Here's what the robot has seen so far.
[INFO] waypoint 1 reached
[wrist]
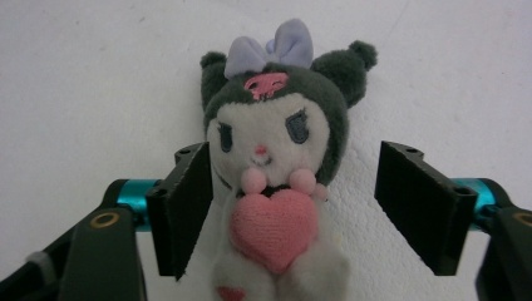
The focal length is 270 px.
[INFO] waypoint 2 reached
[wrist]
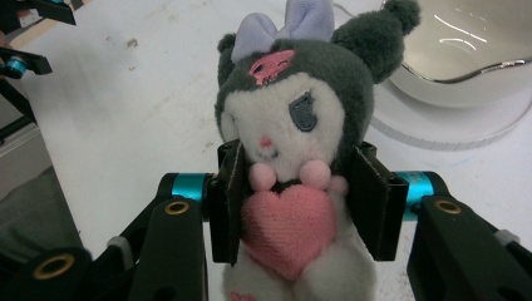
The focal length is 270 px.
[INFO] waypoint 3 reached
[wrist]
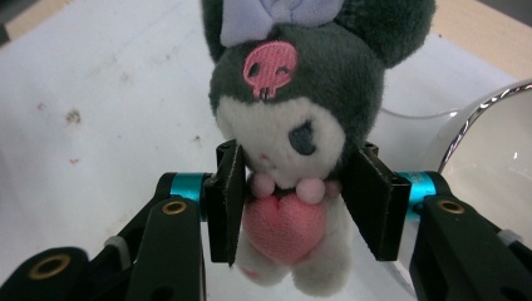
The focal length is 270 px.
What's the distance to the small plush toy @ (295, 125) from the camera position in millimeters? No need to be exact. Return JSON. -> {"value_mm": 86}
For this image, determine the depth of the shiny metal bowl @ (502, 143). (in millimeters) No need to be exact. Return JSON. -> {"value_mm": 184}
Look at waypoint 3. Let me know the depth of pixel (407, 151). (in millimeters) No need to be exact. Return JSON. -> {"value_mm": 220}
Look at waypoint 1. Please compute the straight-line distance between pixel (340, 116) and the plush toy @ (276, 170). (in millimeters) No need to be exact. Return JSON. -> {"value_mm": 34}
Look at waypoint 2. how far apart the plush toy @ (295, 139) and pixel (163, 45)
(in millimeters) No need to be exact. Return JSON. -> {"value_mm": 375}
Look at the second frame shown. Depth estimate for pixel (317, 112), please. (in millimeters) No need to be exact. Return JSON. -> {"value_mm": 85}
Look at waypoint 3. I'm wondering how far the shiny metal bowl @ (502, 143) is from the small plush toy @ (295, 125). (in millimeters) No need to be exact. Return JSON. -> {"value_mm": 181}
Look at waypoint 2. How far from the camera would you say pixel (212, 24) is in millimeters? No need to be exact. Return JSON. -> {"value_mm": 394}
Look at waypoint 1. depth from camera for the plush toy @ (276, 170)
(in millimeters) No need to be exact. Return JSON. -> {"value_mm": 98}
